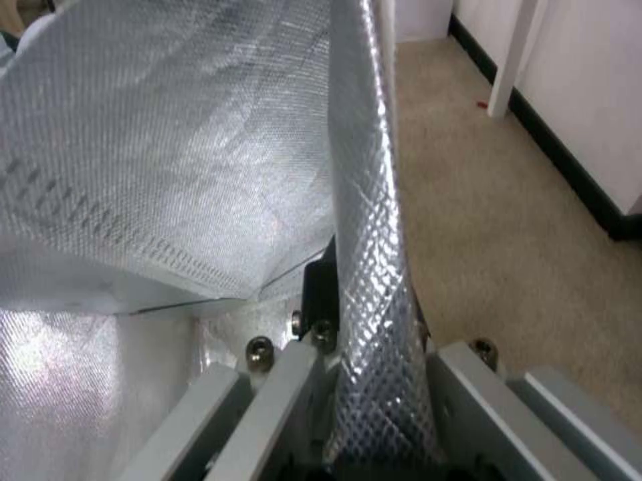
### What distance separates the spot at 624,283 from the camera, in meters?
0.704 m

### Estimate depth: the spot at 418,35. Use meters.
1.330 m

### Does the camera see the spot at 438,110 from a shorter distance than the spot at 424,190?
no

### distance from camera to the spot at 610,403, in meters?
0.575 m

